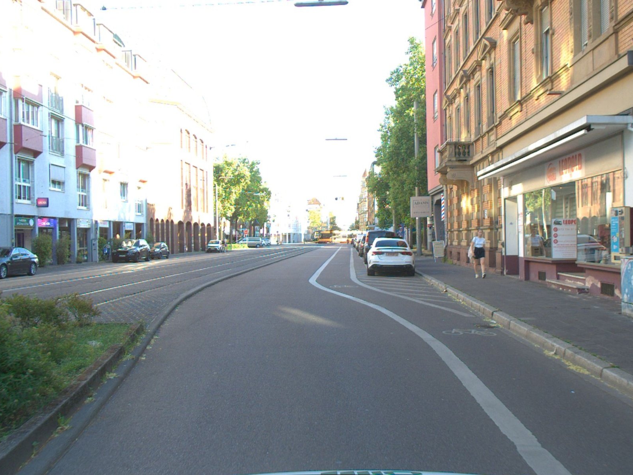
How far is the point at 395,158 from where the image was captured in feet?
160

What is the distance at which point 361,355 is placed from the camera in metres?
8.54

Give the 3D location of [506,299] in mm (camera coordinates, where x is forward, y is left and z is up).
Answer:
(14988, -4500, -1385)

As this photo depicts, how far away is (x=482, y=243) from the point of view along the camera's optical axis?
21818 millimetres

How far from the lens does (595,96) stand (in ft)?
45.0

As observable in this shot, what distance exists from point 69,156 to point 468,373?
42.7 metres

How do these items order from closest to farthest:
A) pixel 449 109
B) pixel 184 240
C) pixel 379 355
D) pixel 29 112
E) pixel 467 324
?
pixel 379 355 < pixel 467 324 < pixel 449 109 < pixel 29 112 < pixel 184 240

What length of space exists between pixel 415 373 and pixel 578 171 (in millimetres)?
9669

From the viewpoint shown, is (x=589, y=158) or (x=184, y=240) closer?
(x=589, y=158)

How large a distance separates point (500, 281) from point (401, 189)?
102 ft

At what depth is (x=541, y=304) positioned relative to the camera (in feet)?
43.8

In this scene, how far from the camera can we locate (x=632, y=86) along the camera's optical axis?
11.9m

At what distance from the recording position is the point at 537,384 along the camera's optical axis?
6.89 meters

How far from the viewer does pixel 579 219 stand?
57.5ft

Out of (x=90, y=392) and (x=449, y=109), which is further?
(x=449, y=109)

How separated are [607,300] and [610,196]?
9.45 ft

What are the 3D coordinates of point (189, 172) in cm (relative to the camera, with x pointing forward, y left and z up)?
(7903, 1560, 762)

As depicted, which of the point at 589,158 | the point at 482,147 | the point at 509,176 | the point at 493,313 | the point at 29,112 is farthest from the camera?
the point at 29,112

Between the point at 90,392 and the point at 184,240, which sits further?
the point at 184,240

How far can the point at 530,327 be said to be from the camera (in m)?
10.4

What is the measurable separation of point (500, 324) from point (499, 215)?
11.5m

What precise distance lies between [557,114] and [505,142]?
4919 mm

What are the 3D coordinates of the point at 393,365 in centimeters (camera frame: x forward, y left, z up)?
(791, -95, -151)
